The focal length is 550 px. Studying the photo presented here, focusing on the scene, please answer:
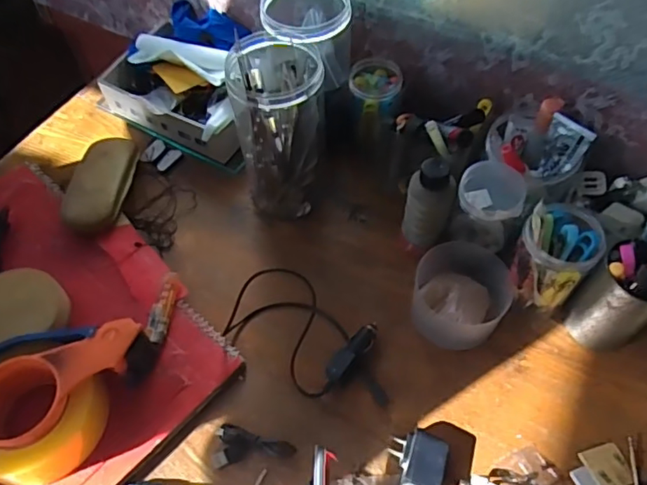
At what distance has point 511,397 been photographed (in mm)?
544

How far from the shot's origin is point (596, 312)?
53.1 cm

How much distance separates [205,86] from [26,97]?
1.028m

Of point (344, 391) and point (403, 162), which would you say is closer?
point (344, 391)

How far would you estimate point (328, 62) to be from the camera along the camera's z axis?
61.6cm

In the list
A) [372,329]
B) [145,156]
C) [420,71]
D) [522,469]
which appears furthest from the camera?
[145,156]

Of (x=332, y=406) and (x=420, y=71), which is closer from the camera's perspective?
(x=332, y=406)

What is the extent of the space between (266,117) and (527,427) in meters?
0.402

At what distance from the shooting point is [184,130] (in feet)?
2.302

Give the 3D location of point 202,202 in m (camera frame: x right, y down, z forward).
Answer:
(-0.155, -0.050, 0.695)

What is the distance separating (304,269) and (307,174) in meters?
0.112

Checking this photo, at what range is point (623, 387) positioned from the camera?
0.544 meters

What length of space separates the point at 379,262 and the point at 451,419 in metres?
0.194

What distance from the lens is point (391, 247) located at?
0.650 metres

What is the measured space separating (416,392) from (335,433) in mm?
90

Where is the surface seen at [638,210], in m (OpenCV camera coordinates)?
(0.330, -0.033, 0.571)

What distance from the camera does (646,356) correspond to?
55.8 cm

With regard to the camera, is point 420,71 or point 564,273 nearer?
point 564,273

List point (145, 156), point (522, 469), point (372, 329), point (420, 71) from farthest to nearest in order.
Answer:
1. point (145, 156)
2. point (420, 71)
3. point (372, 329)
4. point (522, 469)

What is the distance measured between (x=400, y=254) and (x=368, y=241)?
42 mm

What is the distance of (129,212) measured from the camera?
67.0 centimetres

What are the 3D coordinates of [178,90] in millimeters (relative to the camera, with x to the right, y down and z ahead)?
(-189, -198, 714)

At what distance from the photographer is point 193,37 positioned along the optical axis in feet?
2.452
